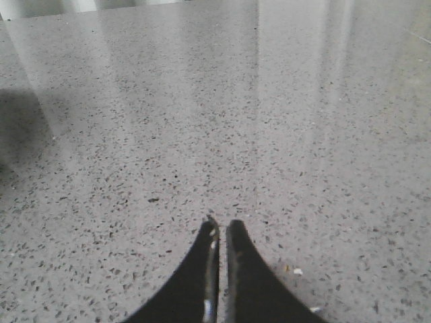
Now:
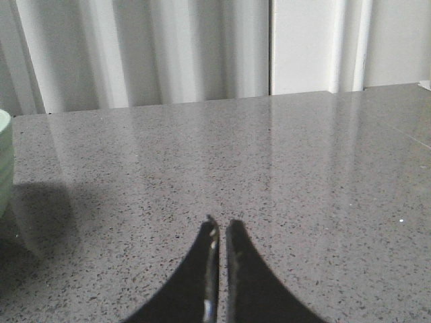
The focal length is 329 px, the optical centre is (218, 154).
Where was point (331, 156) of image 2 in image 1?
[322, 53]
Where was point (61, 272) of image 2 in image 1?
[28, 175]
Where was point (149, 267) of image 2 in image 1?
[123, 167]
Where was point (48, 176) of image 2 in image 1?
[10, 83]
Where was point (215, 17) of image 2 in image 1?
out of view
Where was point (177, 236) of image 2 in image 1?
[153, 137]
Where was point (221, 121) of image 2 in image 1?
[202, 21]
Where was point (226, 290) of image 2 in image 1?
moved
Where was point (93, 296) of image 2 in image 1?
[64, 196]
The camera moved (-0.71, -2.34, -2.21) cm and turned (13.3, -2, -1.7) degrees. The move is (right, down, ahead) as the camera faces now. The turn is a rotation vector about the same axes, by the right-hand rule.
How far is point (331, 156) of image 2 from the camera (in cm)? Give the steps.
Same point in image 1: (322, 53)
Lens distortion: small
With the camera's turn undone = (322, 53) rotated by (-13.3, 2, 1.7) degrees = (332, 135)
Parallax in y = 135 − 156 = -21 px
Pixels from centre = 135 − 154 = -19 px
Depth = (focal length × move down − pixels from centre × move ahead) ÷ parallax = (329 × (-2.34) − (-19) × (-2.21)) ÷ (-21) = (-769.86 − 41.99) ÷ (-21) = -811.85 ÷ (-21) = 38.7 cm
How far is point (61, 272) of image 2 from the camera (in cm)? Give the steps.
Same point in image 1: (28, 175)
Lens distortion: small
With the camera's turn undone = (28, 175) rotated by (-13.3, 2, 1.7) degrees = (34, 247)
Parallax in x = 34 − 61 = -27 px
Pixels from centre = 34 − 218 = -184 px
Depth = (focal length × move right − pixels from centre × move ahead) ÷ parallax = (329 × (-0.71) − (-184) × (-2.21)) ÷ (-27) = (-233.59 − 406.64) ÷ (-27) = -640.23 ÷ (-27) = 23.7 cm
